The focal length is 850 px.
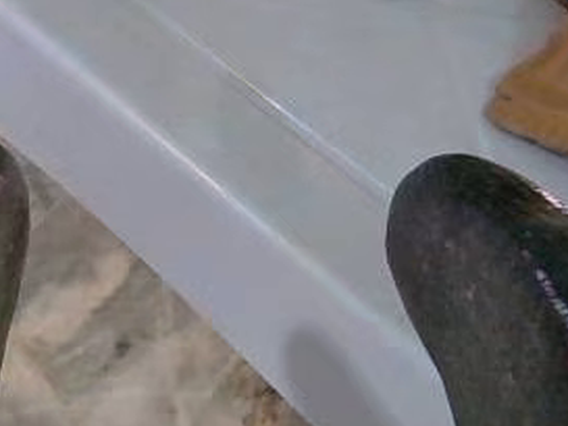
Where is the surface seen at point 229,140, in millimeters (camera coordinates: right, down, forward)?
(-13, -17, 202)

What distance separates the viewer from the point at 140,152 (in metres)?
0.198

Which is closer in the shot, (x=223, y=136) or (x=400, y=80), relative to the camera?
(x=223, y=136)

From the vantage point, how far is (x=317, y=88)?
229 mm

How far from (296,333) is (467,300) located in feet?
0.333

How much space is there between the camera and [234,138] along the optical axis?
0.203 metres

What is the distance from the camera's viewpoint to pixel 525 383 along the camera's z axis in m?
0.077

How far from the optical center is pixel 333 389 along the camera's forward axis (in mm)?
187

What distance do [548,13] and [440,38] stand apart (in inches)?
2.29

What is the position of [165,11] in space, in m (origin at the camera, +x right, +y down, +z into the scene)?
(-0.033, -0.056, 0.230)

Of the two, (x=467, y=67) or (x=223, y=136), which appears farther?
(x=467, y=67)

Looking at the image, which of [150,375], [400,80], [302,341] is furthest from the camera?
[150,375]

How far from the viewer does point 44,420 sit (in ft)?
3.042

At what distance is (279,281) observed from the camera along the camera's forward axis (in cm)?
18.6

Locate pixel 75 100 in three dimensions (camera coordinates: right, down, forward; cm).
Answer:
(-5.2, -2.8, 20.6)

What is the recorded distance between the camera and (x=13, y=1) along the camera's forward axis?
21.1 centimetres

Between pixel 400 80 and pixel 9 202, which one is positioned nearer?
pixel 9 202

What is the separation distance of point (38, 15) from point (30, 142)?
0.034m

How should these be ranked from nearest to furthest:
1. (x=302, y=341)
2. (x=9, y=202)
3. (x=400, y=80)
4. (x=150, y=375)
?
(x=9, y=202) < (x=302, y=341) < (x=400, y=80) < (x=150, y=375)

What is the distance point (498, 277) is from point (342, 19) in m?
0.184

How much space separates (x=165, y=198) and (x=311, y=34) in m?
0.076

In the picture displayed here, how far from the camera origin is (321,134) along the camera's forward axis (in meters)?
0.216

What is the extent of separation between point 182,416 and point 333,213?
32.82 inches
